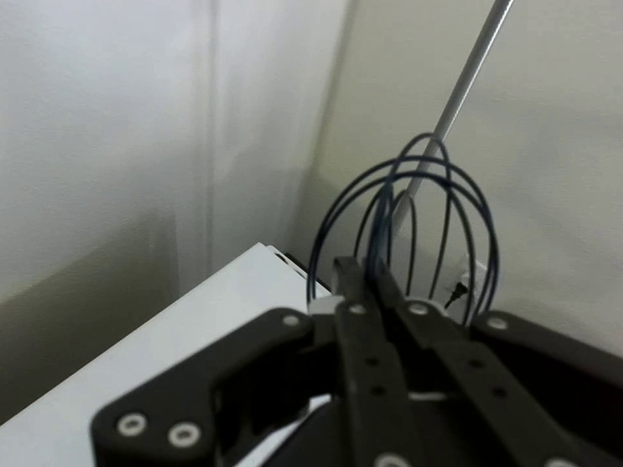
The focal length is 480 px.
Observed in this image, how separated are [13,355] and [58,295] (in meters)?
0.124

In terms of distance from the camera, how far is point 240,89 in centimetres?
78.2

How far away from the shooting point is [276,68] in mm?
826

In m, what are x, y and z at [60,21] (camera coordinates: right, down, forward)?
(-0.264, -0.224, 0.484)

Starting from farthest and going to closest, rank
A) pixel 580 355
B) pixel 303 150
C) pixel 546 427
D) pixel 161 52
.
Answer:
pixel 303 150 → pixel 161 52 → pixel 580 355 → pixel 546 427

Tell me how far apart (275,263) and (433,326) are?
1.827 feet

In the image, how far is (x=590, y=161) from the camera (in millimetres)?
746

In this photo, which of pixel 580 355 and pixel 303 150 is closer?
pixel 580 355

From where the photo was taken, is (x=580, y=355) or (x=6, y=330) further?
(x=6, y=330)

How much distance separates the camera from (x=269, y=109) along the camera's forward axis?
88.6 cm

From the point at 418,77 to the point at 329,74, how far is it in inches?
7.52

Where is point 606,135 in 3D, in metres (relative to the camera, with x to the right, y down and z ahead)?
(0.421, -0.141, 0.715)

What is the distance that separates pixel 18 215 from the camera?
1.932 feet

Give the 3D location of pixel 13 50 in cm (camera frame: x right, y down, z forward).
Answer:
(-30.3, -18.6, 46.6)

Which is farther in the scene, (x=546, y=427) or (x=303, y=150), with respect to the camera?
(x=303, y=150)

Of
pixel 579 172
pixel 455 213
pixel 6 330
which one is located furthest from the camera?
pixel 455 213

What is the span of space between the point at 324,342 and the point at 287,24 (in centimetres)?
75.4

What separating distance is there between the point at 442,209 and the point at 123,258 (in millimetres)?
613

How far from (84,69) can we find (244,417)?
55.5 cm

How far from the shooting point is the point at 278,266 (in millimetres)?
670

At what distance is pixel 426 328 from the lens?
0.121 m

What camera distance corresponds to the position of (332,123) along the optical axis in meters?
1.060

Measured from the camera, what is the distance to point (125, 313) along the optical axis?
0.922 metres
